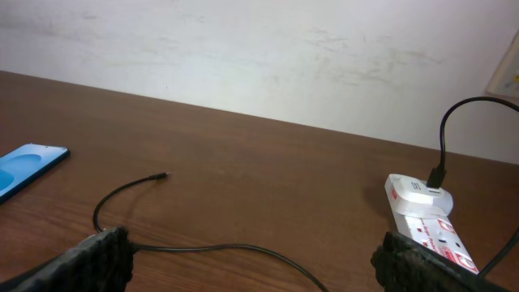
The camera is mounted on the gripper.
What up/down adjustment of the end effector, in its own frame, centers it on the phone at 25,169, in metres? 0.111 metres down
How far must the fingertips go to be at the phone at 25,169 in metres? about 0.422 metres
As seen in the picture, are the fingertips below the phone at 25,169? yes
